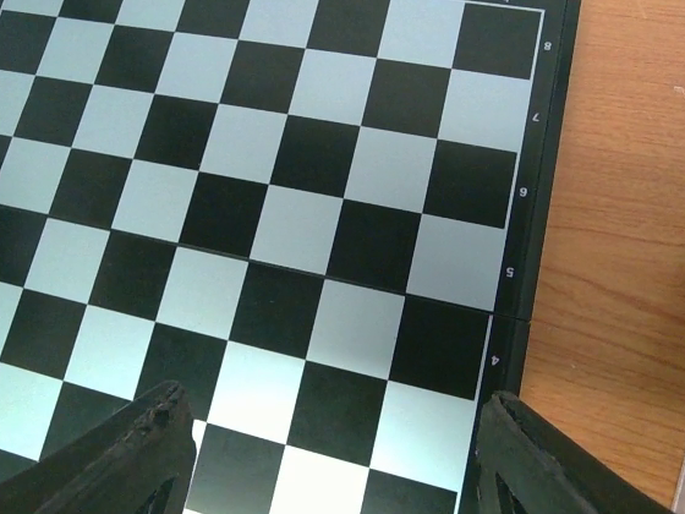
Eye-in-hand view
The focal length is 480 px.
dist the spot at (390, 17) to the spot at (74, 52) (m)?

0.149 metres

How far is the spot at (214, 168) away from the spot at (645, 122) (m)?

0.183 metres

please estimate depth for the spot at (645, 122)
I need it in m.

0.201 metres

